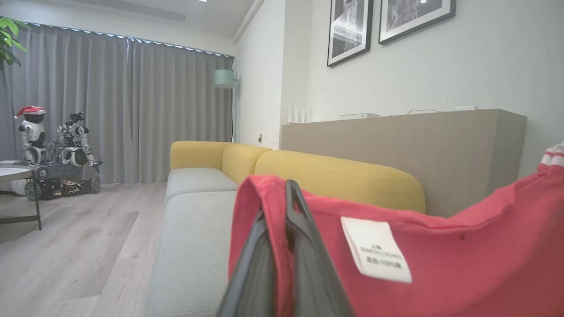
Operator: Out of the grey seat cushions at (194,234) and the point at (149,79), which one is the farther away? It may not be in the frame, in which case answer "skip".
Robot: the point at (149,79)
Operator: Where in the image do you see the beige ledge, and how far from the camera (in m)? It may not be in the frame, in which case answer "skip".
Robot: (405,145), 0.88 m
